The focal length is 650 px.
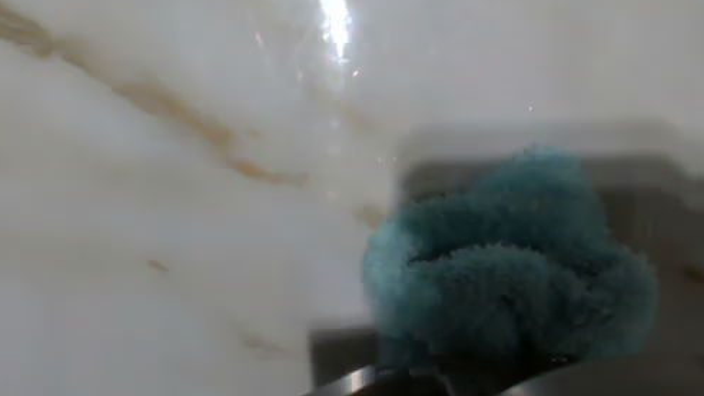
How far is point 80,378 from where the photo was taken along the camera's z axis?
0.806 feet

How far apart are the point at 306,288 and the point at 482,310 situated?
0.100 meters

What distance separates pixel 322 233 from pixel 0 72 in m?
0.123

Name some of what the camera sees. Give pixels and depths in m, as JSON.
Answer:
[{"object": "glossy table", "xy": [120, 226], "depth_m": 0.234}, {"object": "cloth", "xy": [507, 276], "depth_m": 0.147}]

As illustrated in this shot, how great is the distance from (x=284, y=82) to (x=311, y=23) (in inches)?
0.85

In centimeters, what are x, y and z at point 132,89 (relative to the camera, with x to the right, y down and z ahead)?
(-7.5, -3.7, 22.5)

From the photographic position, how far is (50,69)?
0.739 feet

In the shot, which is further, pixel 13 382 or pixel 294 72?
pixel 13 382

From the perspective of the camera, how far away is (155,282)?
237 millimetres

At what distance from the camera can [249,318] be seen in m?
0.238

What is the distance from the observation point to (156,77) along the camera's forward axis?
0.736 ft

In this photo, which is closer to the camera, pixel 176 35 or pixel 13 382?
pixel 176 35

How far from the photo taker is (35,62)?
22.5 cm

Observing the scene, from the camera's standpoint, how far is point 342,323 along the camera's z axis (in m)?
0.237

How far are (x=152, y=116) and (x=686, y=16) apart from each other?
0.183 m

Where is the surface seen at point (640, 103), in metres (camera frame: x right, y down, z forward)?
(0.098, -0.032, 0.218)

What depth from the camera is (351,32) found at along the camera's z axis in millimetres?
218
